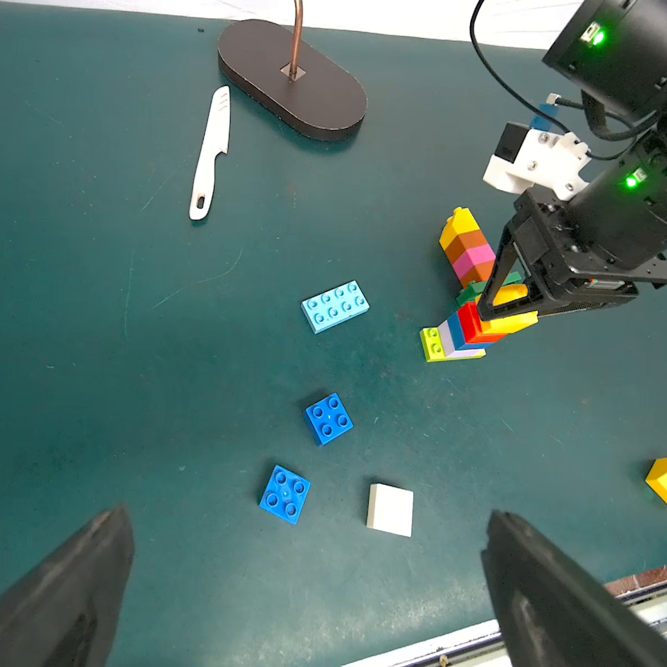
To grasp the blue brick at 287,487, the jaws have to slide left.
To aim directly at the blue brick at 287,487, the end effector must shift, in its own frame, down.
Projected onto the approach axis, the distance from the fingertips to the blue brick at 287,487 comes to 15.2cm.
